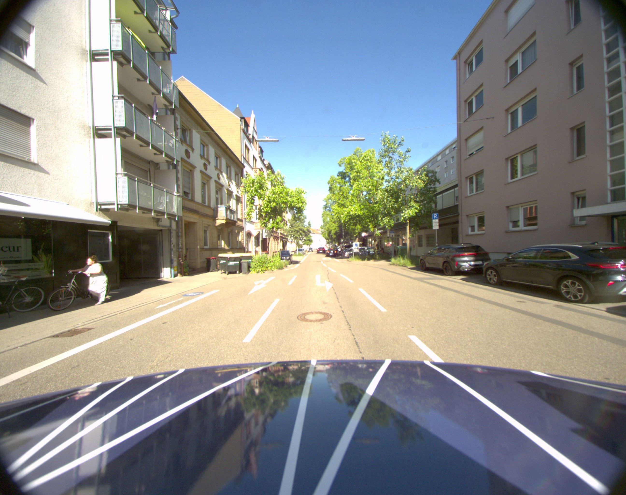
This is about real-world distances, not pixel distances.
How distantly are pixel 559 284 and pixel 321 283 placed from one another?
7.68 m

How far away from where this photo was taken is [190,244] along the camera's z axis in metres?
15.1

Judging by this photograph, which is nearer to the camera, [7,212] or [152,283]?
[7,212]

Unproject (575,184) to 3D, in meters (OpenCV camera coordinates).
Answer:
(10.96, -2.74, 9.23)

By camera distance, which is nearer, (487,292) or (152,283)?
(487,292)

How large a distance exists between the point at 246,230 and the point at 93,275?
19572 mm

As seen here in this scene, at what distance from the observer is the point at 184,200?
45.3 feet

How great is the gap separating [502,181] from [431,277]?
7366mm

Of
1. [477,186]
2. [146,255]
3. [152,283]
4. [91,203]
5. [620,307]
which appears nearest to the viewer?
[620,307]

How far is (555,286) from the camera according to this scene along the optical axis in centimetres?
607

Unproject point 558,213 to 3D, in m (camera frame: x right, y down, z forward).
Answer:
(10.97, -1.62, 9.86)

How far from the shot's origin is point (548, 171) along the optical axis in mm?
10299

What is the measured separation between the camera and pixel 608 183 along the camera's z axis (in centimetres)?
825

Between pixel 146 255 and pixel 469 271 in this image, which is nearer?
pixel 469 271

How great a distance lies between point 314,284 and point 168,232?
8768 millimetres

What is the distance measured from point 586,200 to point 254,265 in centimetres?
1664

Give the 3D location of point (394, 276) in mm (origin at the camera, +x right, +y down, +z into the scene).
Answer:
(4400, 1479, 12079)

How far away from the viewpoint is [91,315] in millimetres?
6224

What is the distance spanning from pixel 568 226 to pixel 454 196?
40.0ft

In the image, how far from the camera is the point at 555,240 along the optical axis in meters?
10.0

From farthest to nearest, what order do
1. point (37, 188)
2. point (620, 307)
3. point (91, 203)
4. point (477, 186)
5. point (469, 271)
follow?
point (477, 186)
point (469, 271)
point (91, 203)
point (37, 188)
point (620, 307)

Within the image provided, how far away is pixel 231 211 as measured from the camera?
61.8 ft

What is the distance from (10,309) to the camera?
5.62m
